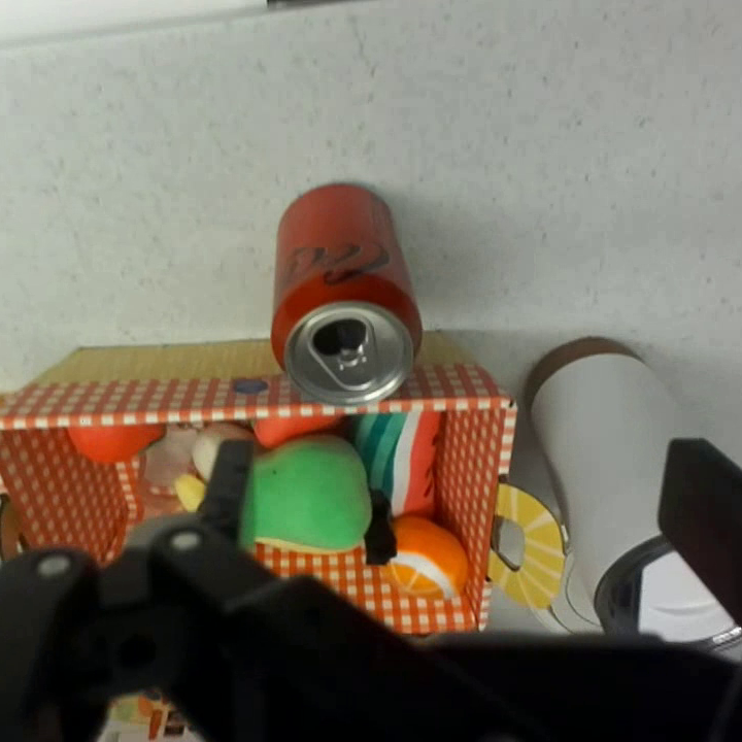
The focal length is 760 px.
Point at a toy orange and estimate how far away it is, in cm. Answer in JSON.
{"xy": [424, 570], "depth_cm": 43.9}
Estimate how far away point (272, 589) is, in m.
0.097
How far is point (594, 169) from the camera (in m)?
0.389
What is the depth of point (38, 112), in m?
0.373
